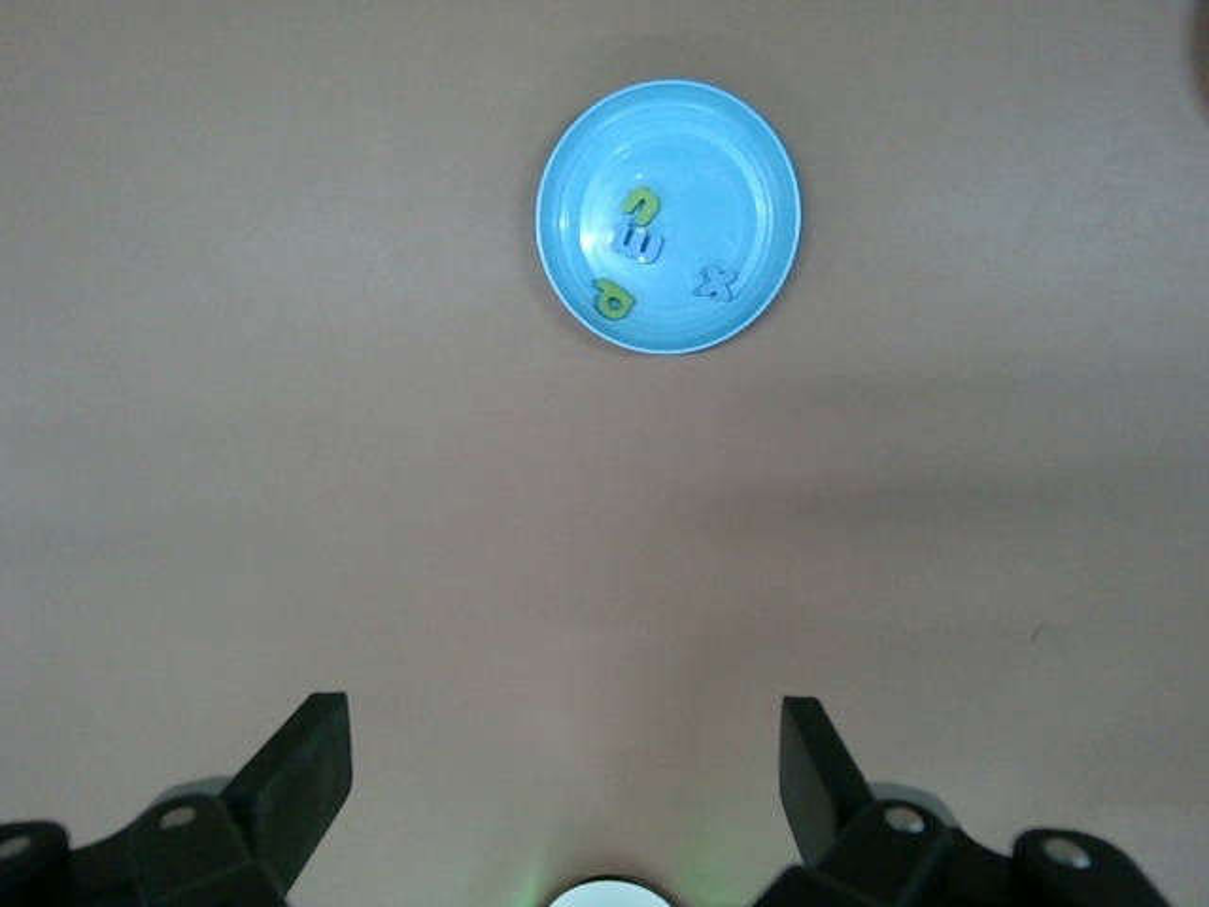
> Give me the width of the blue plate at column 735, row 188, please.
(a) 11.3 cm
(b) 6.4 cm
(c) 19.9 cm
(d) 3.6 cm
(c)
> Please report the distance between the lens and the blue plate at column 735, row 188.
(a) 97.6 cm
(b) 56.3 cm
(b)
